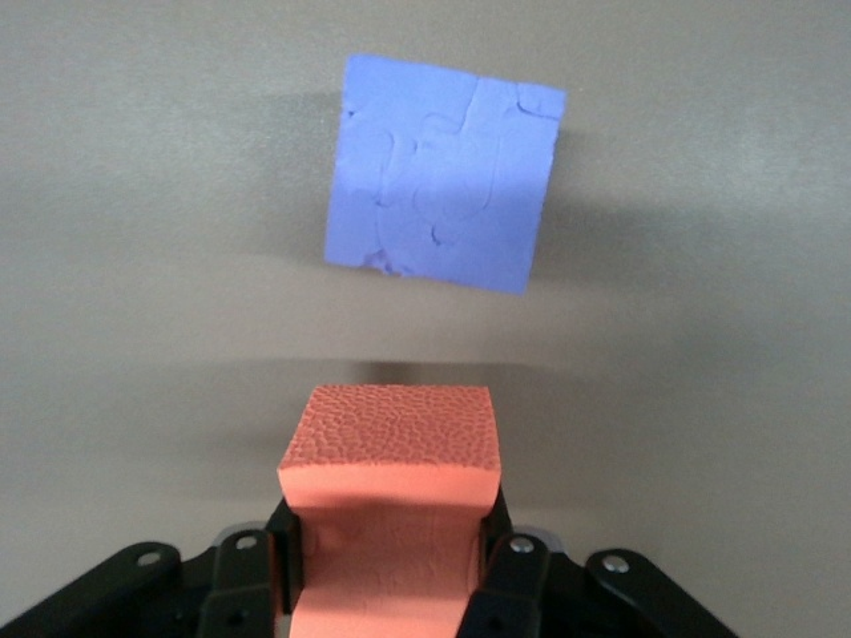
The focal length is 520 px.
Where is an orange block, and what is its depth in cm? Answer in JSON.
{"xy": [388, 472], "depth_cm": 13.2}
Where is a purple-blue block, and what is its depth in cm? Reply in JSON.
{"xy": [442, 173], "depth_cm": 14.6}
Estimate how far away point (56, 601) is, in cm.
9.5
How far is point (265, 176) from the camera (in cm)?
20.2
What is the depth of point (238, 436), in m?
0.23
